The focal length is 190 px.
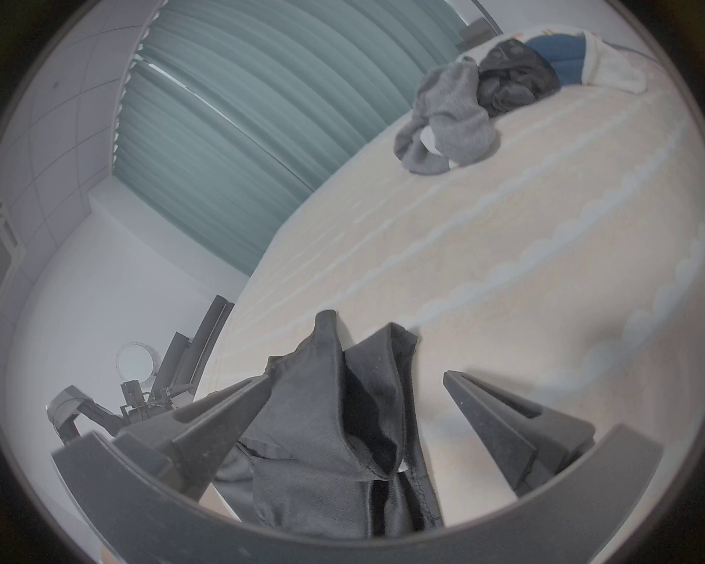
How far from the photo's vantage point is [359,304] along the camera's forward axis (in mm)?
202

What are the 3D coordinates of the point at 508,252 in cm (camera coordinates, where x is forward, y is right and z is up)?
(11.2, 11.2, 2.1)

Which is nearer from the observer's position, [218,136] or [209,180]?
[218,136]

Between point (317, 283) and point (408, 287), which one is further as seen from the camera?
point (317, 283)

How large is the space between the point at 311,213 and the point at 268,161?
1.052 meters

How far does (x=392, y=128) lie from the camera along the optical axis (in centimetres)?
73.9

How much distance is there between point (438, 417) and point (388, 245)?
18.2 cm

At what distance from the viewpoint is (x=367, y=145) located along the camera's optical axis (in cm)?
89.9

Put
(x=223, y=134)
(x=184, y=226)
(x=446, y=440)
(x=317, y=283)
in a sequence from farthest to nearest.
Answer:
(x=184, y=226), (x=223, y=134), (x=317, y=283), (x=446, y=440)

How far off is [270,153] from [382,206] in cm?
150.8

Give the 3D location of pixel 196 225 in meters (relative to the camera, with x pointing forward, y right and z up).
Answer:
(1.823, -1.854, 0.679)

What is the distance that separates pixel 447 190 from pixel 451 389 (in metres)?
0.210

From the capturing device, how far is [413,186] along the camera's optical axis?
261mm

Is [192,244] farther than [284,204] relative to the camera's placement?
Yes

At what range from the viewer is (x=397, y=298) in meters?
0.169

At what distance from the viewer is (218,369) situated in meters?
0.533

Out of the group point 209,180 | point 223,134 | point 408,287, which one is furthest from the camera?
point 209,180

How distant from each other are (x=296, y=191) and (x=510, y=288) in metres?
1.720

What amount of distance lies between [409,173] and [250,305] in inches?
24.83

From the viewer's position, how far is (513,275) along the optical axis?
103 millimetres

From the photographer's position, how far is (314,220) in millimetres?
616

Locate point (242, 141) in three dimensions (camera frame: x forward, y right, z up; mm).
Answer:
(1194, -888, 1139)

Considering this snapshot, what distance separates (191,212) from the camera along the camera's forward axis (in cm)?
168.2
